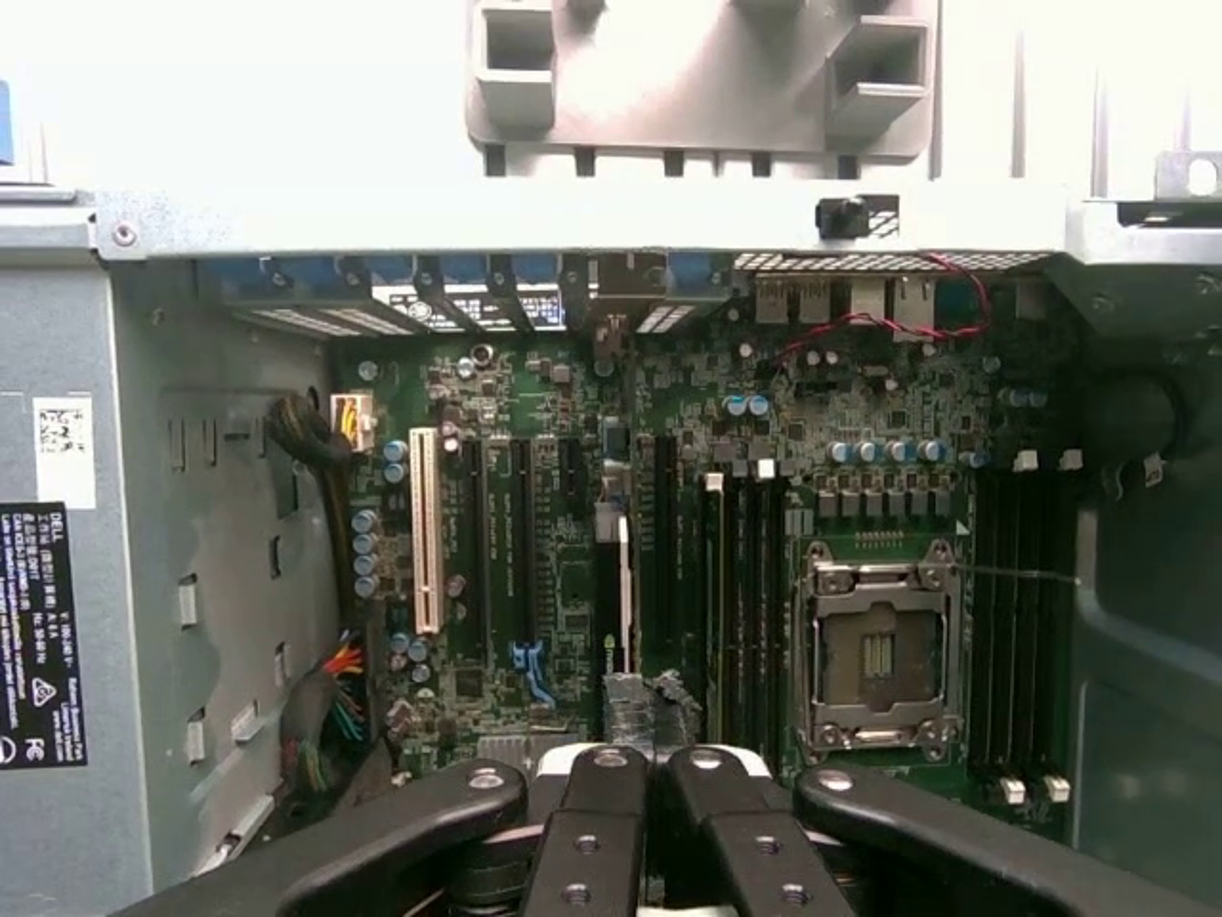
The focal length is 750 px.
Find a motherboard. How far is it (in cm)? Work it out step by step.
Pixel: (757, 530)
Edge pixels: (351, 532), (1072, 557)
Size in the image = √((1072 - 351)² + (557 - 532)²) = 721 px
Actual size ≈ 32.0 cm
Depth = focal length · actual size / size in the image = 750 · 32.0 / 721 = 33.3 cm
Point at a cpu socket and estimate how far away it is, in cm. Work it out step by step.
Pixel: (881, 648)
Edge pixels: (878, 564), (878, 747)
Size in the image = 747 - 564 = 183 px
Actual size ≈ 8.4 cm
Depth = focal length · actual size / size in the image = 750 · 8.4 / 183 = 34.4 cm
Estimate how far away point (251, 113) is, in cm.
32.2
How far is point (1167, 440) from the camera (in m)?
0.284
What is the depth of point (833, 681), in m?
0.335
